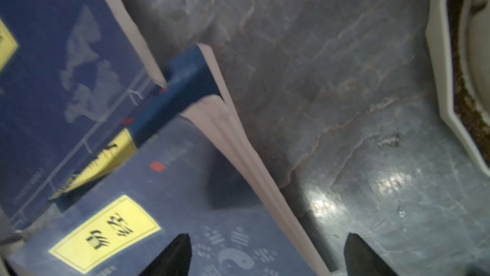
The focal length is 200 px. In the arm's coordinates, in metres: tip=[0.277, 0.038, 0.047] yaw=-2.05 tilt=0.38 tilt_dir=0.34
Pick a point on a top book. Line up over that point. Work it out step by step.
Top book: pixel (68, 68)
Where the gripper would land: (270, 227)
Error right in the picture ≈ -0.129 m
Error up in the picture ≈ 0.079 m
Picture right, in the arm's axes = (cos(yaw), sin(yaw)) = (cos(-2.05), sin(-2.05)) = (-0.461, -0.887)
Picture up, in the arm's axes = (-sin(yaw), cos(yaw)) = (0.887, -0.461)
Move = error right · picture right + error up · picture up = -0.129 · (-0.461, -0.887) + 0.079 · (0.887, -0.461) = (0.130, 0.078) m
New position = tip + move = (0.277, 0.038) + (0.130, 0.078) = (0.407, 0.116) m
Length of the move = √(0.130² + 0.078²) = 0.152 m
Lined up before the move (within 0.02 m)? 0.152 ≥ 0.02, so no
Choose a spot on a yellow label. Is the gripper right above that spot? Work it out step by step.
Yellow label: pixel (121, 224)
Where the gripper would land: (270, 227)
Error right in the picture ≈ -0.098 m
Error up in the picture ≈ -0.013 m
Picture right, in the arm's axes = (cos(yaw), sin(yaw)) = (cos(-2.05), sin(-2.05)) = (-0.461, -0.887)
Picture up, in the arm's axes = (-sin(yaw), cos(yaw)) = (0.887, -0.461)
Move = error right · picture right + error up · picture up = -0.098 · (-0.461, -0.887) + (-0.013) · (0.887, -0.461) = (0.034, 0.093) m
New position = tip + move = (0.277, 0.038) + (0.034, 0.093) = (0.311, 0.131) m
Length of the move = √(0.034² + 0.093²) = 0.099 m
Lined up (within 0.02 m)? 0.099 ≥ 0.02, so no
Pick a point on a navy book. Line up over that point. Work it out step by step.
Navy book: pixel (177, 191)
Where the gripper would land: (270, 227)
Error right in the picture ≈ -0.049 m
Error up in the picture ≈ 0.017 m
Picture right, in the arm's axes = (cos(yaw), sin(yaw)) = (cos(-2.05), sin(-2.05)) = (-0.461, -0.887)
Picture up, in the arm's axes = (-sin(yaw), cos(yaw)) = (0.887, -0.461)
Move = error right · picture right + error up · picture up = -0.049 · (-0.461, -0.887) + 0.017 · (0.887, -0.461) = (0.038, 0.036) m
New position = tip + move = (0.277, 0.038) + (0.038, 0.036) = (0.315, 0.074) m
Length of the move = √(0.038² + 0.036²) = 0.052 m
Lined up before the move (within 0.02 m)? 0.052 ≥ 0.02, so no
